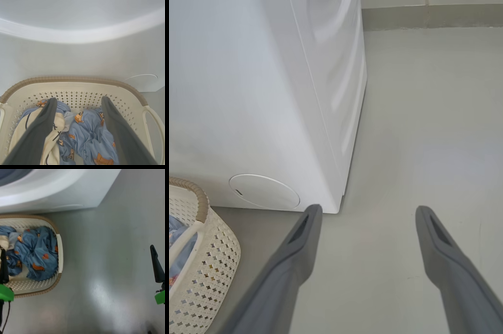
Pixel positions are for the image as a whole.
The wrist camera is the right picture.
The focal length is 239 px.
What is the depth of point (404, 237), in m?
0.367
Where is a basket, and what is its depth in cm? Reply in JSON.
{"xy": [207, 284], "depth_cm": 29.1}
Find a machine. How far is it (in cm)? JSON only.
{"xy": [221, 97], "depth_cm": 21.1}
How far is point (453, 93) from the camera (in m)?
0.571
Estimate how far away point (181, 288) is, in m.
0.249
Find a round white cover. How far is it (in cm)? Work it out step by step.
Position in the image: (264, 192)
Edge pixels: (229, 184), (300, 201)
Span in pixels = √((300 − 229)² + (201 − 184)²) = 73 px
Actual span ≈ 10.4 cm
Depth = focal length × actual span / span in pixels = 239 × 10.4 / 73 = 34.0 cm
